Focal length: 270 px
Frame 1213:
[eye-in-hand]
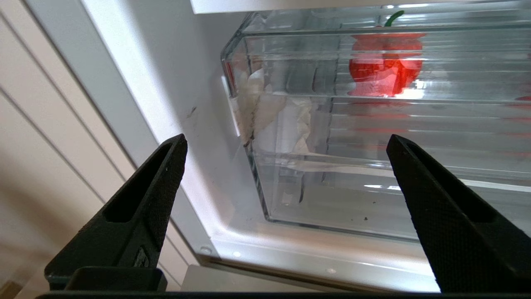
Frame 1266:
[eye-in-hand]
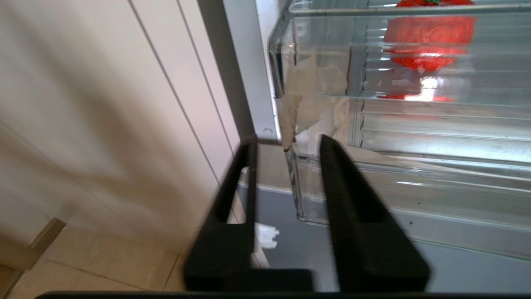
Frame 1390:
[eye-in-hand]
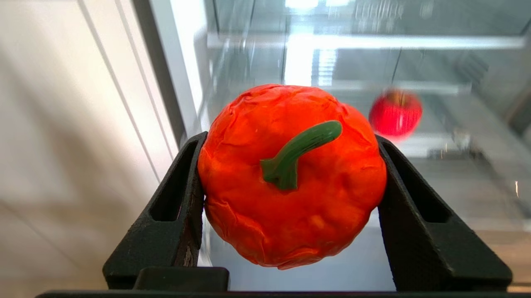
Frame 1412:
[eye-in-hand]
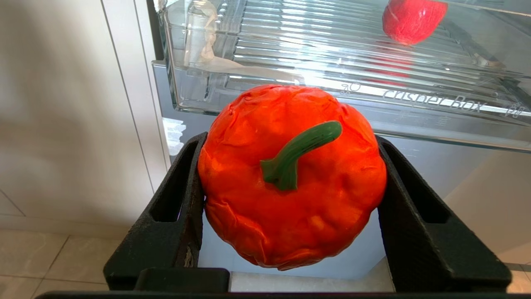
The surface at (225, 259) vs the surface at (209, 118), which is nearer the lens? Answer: The surface at (209, 118)
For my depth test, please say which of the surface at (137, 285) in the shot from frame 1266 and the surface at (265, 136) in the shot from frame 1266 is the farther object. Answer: The surface at (137, 285) in the shot from frame 1266
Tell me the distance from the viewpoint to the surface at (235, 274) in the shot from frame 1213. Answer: About 24.9 cm
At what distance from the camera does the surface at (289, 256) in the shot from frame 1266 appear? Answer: About 54.8 cm
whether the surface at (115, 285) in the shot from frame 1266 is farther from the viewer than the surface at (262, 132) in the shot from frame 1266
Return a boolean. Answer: True
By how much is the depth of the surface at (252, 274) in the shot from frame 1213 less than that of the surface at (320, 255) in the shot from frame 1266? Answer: 27.3 cm
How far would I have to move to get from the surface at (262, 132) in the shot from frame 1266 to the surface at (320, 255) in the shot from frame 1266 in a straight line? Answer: About 30.2 cm
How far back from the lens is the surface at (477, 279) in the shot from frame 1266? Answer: About 43.2 cm
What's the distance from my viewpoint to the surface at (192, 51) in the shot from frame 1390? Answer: About 42.2 cm
